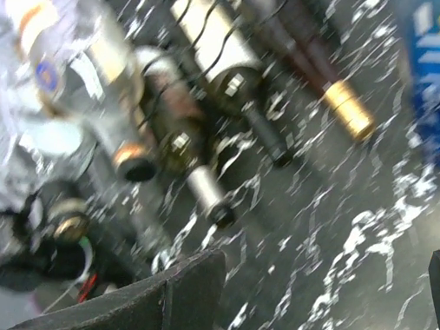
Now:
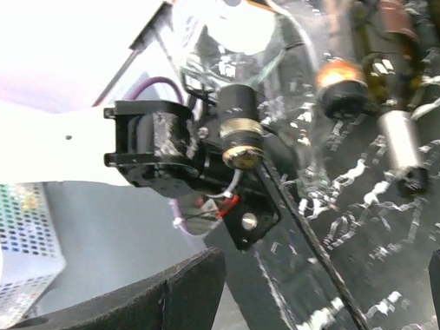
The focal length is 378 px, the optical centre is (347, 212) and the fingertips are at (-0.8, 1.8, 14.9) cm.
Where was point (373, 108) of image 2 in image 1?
[180, 171]
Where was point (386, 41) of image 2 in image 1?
[178, 122]
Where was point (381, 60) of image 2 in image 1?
[180, 135]
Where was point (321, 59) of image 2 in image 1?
[117, 146]
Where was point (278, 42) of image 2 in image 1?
[87, 142]
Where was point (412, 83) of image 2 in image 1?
[209, 147]
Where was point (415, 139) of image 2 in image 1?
[214, 184]
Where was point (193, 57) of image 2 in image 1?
[13, 166]
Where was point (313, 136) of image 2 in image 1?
[145, 205]
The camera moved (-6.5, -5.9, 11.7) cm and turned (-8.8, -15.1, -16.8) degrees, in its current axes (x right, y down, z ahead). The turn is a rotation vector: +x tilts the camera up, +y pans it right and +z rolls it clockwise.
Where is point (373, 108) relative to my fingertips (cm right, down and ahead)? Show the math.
Match in image 1: (180, 171)
Lens distortion: small
With the camera's turn undone = (180, 171) rotated by (8.8, 15.1, 16.8) degrees = (310, 85)
Shift in x = 310 - 373 = -63 px
Pixels from centre = 310 - 347 = -37 px
Depth = (focal length × move right - pixels from centre × move ahead) / shift = (378 × (-6.5) - (-37) × 11.7) / (-63) = (-2457 - (-432.9)) / (-63) = -2024.1 / (-63) = 32.1 cm
Right of the camera = (x - centre x) × depth / focal length = (373 - 347) × 32.1 / 378 = 2.2 cm
Down from the camera = (y - centre y) × depth / focal length = (108 - 212) × 32.1 / 378 = -8.8 cm
Offset = (right, down, depth) - fingertips = (2.2, -8.8, 32.1) - (-0.8, 1.8, 14.9) = (3.0, -10.6, 17.2) cm
Is that point where the fingertips would close? no
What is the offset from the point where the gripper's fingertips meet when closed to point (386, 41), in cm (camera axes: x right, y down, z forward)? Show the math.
Match in image 1: (178, 122)
Lens distortion: small
With the camera's turn undone = (178, 122) rotated by (8.8, 15.1, 16.8) degrees = (320, 36)
Shift in x = 320 - 386 = -66 px
Pixels from centre = 320 - 347 = -27 px
Depth = (focal length × move right - pixels from centre × move ahead) / shift = (378 × (-6.5) - (-27) × 11.7) / (-66) = (-2457 - (-315.9)) / (-66) = -2141.1 / (-66) = 32.4 cm
Right of the camera ≈ 3.4 cm
Down from the camera ≈ -14.8 cm
Offset = (right, down, depth) - fingertips = (3.4, -14.8, 32.4) - (-0.8, 1.8, 14.9) = (4.2, -16.6, 17.5) cm
Is that point where the fingertips would close? no
